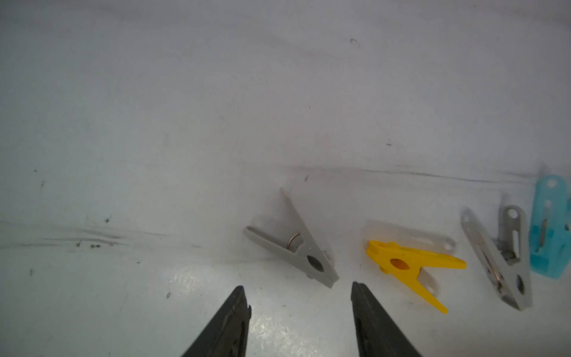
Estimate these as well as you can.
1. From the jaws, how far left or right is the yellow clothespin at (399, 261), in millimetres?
59 millimetres to the right
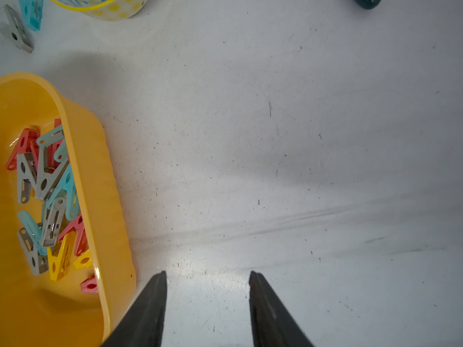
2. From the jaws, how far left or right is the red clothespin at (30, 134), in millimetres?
212 millimetres to the left
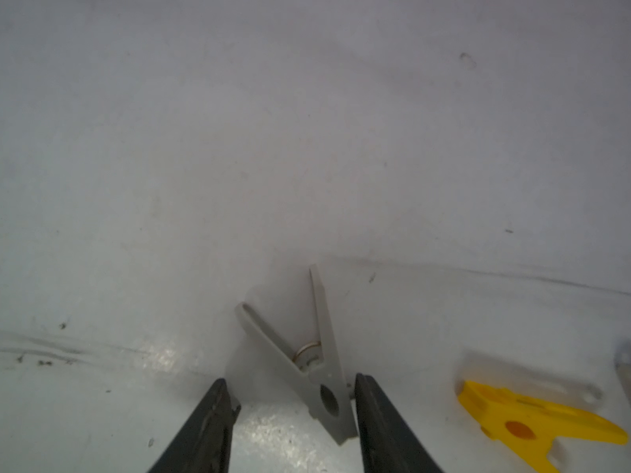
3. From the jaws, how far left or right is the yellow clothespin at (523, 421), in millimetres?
82 millimetres to the right
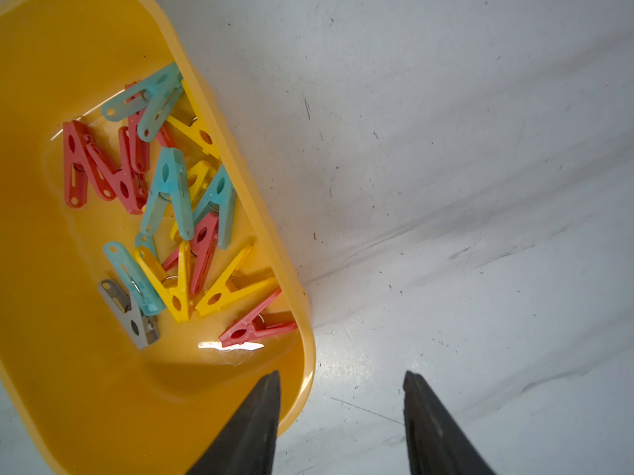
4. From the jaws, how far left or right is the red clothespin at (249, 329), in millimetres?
68 millimetres to the left
